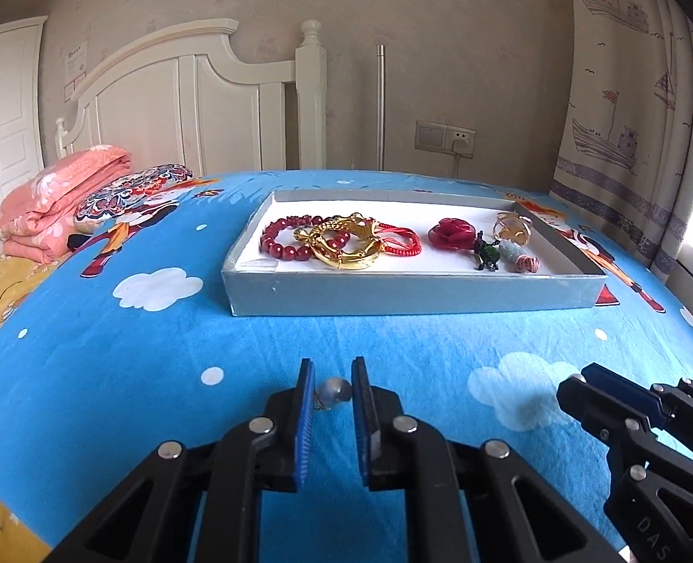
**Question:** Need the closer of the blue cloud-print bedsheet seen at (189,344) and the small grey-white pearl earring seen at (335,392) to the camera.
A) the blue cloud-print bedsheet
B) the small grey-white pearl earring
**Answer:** B) the small grey-white pearl earring

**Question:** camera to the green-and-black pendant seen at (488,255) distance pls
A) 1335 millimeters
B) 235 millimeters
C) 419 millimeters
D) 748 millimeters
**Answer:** B) 235 millimeters

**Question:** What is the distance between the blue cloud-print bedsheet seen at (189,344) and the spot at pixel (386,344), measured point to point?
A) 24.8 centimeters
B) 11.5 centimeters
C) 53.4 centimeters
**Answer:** B) 11.5 centimeters

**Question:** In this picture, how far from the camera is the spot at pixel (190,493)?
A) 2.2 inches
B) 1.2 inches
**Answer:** A) 2.2 inches

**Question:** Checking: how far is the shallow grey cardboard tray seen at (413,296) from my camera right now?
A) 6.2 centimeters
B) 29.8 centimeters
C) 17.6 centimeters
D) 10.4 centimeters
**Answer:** C) 17.6 centimeters

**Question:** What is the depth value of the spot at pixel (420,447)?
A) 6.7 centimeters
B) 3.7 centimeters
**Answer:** A) 6.7 centimeters

